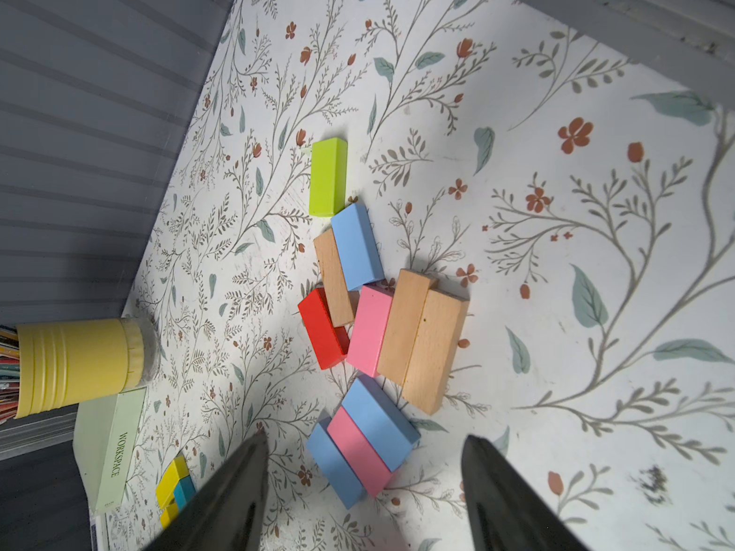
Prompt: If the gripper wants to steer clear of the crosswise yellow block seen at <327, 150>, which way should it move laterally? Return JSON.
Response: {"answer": "right"}

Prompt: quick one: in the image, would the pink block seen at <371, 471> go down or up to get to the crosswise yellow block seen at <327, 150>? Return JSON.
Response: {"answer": "up"}

